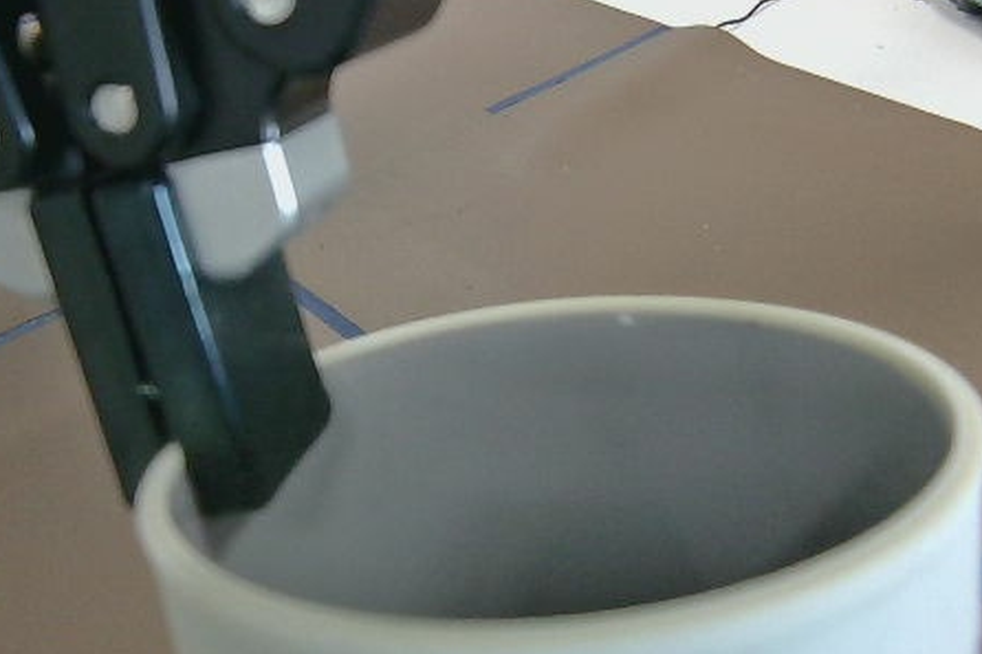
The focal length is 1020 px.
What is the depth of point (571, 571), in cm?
15.0
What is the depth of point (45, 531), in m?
0.410
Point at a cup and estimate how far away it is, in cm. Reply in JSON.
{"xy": [588, 542], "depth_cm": 14.8}
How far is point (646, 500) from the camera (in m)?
0.144
